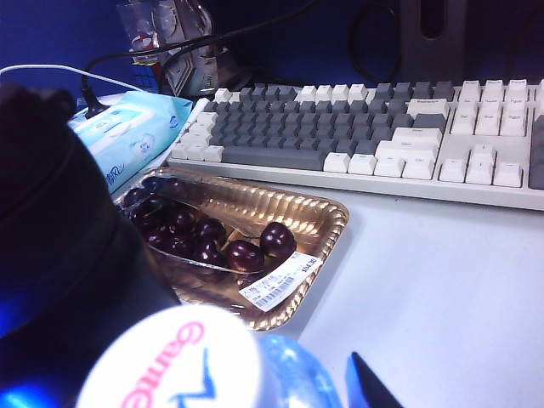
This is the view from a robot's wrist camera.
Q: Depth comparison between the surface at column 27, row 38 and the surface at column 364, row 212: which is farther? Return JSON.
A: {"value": "surface at column 27, row 38"}
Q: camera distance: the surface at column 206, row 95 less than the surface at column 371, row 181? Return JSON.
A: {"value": false}
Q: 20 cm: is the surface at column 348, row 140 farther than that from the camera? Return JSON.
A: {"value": true}
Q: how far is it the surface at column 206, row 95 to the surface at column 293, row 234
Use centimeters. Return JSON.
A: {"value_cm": 31}
